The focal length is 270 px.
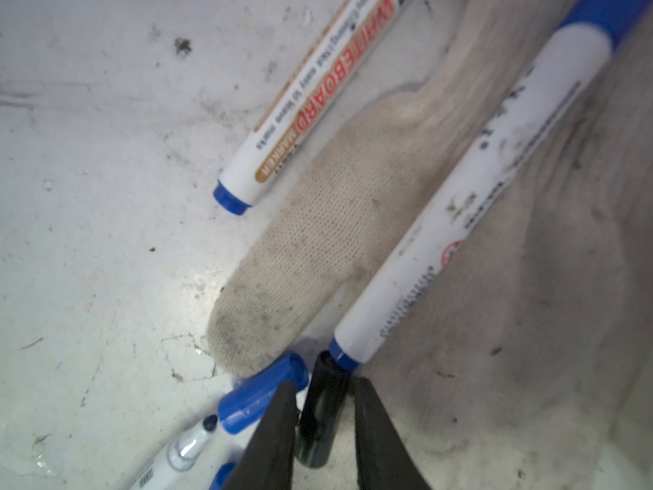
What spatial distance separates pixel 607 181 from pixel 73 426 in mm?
220

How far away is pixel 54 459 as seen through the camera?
0.130 metres

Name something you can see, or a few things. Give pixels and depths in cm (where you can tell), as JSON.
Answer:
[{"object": "blue-nibbed pen", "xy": [189, 445], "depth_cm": 10.8}, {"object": "blue cap", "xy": [263, 398]}, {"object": "knitted glove", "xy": [358, 221], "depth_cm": 8.8}, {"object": "printed pen", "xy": [307, 106], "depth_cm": 7.8}, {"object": "marble table", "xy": [61, 212], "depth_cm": 10.4}, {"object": "glove pen", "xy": [464, 203], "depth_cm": 7.3}]

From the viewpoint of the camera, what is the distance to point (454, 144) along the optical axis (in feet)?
0.260

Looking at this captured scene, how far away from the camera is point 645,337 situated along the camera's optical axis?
8.7 centimetres

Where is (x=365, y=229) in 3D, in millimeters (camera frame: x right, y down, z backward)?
(12, -5, -89)

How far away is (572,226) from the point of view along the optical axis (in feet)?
0.266

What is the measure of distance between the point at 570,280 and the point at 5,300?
0.697 ft

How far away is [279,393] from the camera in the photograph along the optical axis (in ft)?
0.280

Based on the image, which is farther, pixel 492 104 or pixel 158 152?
pixel 158 152

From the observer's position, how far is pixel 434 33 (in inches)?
3.13

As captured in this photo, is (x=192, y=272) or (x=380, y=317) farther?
(x=192, y=272)

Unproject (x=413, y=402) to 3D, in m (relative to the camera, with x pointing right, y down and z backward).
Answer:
(0.031, 0.052, -0.100)

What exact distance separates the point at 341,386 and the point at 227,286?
52mm

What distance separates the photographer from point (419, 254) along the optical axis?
0.077m

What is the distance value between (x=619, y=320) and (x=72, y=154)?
0.624ft

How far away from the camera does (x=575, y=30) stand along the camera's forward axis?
6.3 centimetres
